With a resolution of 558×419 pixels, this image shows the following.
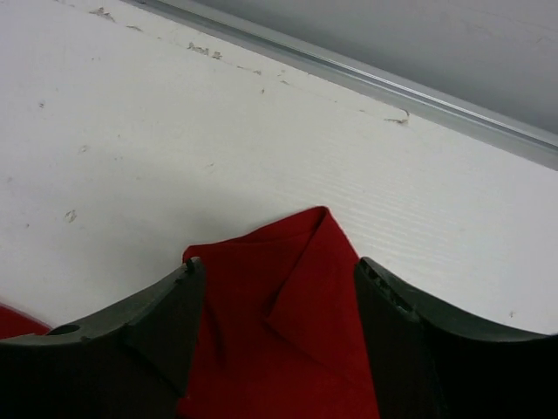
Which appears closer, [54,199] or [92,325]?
[92,325]

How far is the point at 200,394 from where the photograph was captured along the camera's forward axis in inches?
7.76

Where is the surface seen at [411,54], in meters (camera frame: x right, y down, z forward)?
(0.098, -0.123, 0.262)

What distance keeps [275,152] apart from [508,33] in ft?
0.562

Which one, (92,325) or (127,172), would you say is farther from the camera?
(127,172)

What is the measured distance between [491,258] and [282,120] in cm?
17.3

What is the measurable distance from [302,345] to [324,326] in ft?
0.057

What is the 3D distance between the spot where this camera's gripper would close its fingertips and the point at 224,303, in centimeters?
7.4

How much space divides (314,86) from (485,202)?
14.8 cm

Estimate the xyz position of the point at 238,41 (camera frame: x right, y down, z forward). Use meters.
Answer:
(-0.034, -0.133, 0.262)

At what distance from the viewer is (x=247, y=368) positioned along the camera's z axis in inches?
7.97

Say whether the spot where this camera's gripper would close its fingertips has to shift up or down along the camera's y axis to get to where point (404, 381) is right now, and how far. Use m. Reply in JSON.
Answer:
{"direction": "down", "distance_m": 0.021}

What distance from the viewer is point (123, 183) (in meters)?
0.222

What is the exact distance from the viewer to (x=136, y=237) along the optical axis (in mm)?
215

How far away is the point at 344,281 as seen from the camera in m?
0.217

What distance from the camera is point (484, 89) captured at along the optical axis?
267mm

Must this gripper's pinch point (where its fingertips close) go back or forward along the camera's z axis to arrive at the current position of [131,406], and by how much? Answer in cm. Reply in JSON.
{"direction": "back", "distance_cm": 7.2}

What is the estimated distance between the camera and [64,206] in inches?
8.53

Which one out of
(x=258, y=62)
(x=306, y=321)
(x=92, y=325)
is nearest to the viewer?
(x=92, y=325)

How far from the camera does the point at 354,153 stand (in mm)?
240

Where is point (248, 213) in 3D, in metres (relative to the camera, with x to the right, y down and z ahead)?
(-0.023, -0.001, 0.224)

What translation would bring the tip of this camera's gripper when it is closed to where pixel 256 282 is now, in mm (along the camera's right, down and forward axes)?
(-14, 18, 63)

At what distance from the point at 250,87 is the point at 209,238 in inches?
4.38

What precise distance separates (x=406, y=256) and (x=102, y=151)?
0.213 meters

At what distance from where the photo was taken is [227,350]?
0.668 feet

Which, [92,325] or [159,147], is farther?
[159,147]

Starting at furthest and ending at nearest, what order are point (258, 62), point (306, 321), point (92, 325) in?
point (258, 62)
point (306, 321)
point (92, 325)
